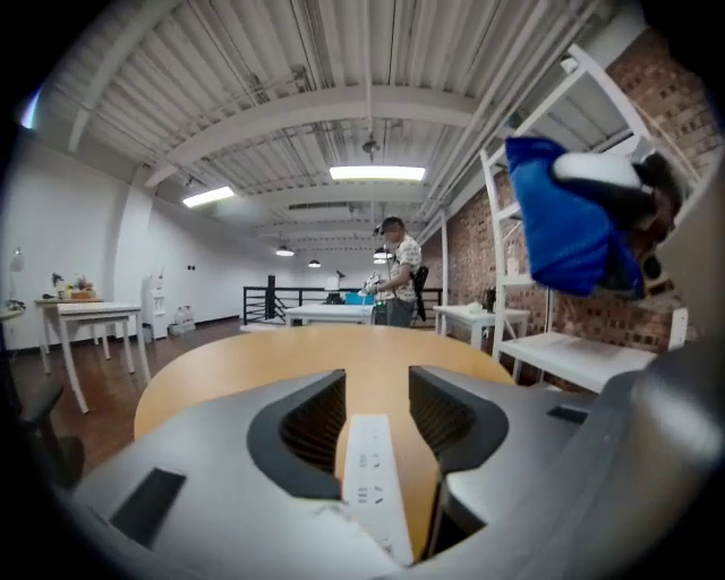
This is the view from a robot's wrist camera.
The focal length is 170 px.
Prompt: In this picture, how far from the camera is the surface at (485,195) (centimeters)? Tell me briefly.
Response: In this image, the depth of the surface at (485,195) is roughly 194 centimeters.

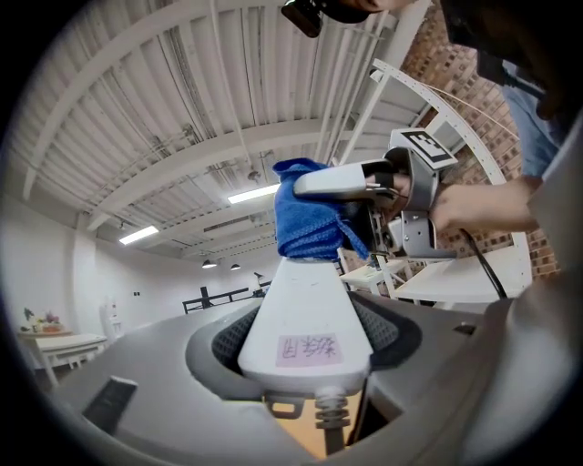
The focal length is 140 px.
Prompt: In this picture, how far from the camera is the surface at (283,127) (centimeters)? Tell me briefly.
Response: In this image, the depth of the surface at (283,127) is roughly 153 centimeters.

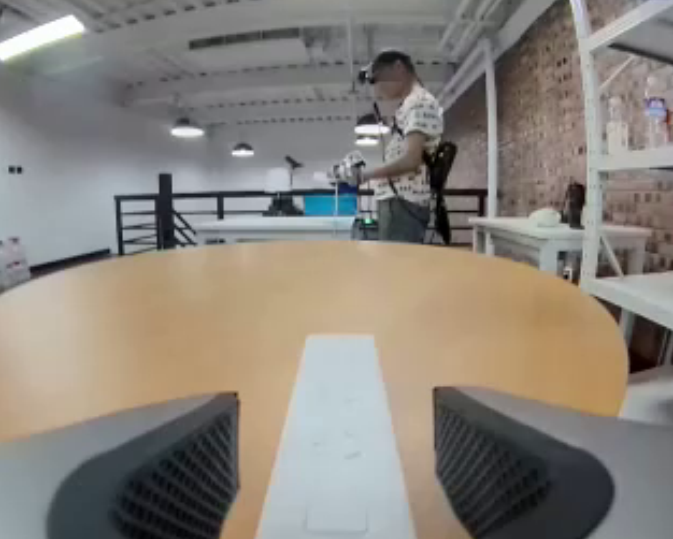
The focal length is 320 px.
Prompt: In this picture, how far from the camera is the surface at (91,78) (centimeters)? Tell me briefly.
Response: In this image, the depth of the surface at (91,78) is roughly 311 centimeters.

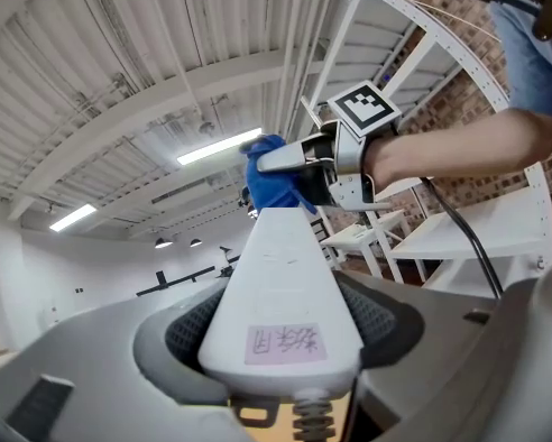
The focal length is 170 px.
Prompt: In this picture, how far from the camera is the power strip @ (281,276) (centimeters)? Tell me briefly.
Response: In this image, the depth of the power strip @ (281,276) is roughly 9 centimeters.

